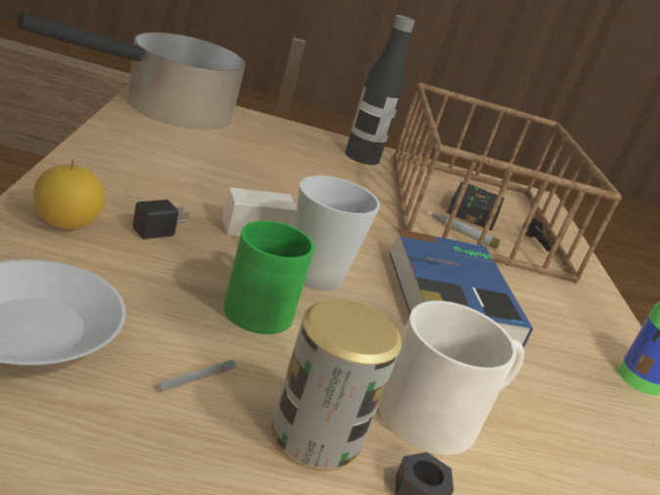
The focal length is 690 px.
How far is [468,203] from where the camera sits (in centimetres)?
100.7

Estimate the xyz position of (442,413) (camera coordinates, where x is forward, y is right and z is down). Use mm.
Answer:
(544, 89, 132)

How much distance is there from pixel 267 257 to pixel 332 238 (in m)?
0.111

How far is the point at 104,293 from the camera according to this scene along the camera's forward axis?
0.601 metres

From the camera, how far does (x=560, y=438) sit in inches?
24.59

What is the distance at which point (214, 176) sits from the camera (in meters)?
0.918

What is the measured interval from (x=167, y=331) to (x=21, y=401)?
0.463ft

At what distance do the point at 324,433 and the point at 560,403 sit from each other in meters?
0.293

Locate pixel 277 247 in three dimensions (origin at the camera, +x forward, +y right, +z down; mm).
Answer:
(674, -51, 0)

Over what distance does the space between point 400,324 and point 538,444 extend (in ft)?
0.606

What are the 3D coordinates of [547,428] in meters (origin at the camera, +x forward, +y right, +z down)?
(0.632, 0.202, 0.168)

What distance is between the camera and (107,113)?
3.308 ft

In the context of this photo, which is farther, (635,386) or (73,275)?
(635,386)

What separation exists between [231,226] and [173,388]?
0.887 feet

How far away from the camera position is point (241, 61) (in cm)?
110.2

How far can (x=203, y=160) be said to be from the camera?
95.4 cm

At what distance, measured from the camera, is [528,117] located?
44.41 inches

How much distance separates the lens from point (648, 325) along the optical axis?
0.719 meters

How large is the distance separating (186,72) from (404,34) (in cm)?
32.8
